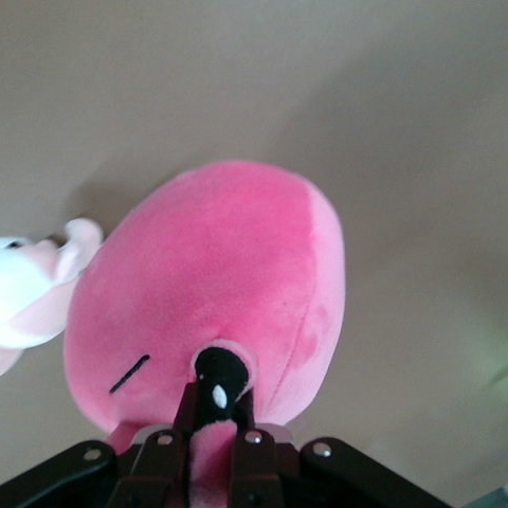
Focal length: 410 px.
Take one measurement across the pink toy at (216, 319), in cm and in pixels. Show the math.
Actual size ≈ 12.1 cm
Edges: (113, 233), (311, 399)
Size in the image = sqrt((311 - 113)^2 + (399 - 233)^2) = 258 px
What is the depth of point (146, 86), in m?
0.447
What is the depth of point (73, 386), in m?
0.168
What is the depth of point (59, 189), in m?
0.488
